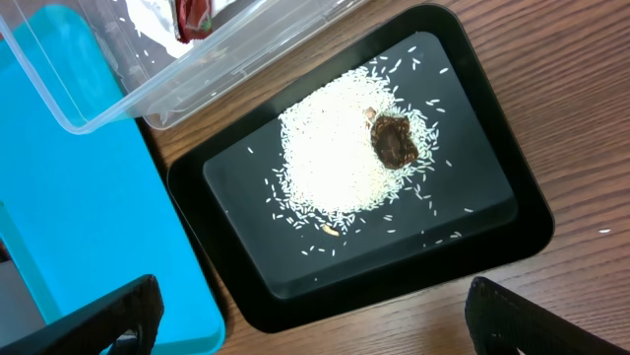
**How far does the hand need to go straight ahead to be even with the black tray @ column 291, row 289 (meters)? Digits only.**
0.181

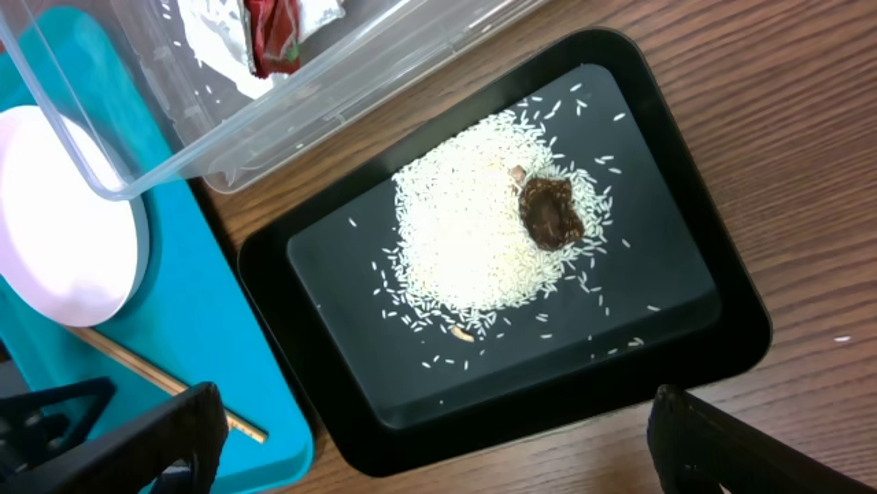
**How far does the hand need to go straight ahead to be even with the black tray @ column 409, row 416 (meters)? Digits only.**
0.177

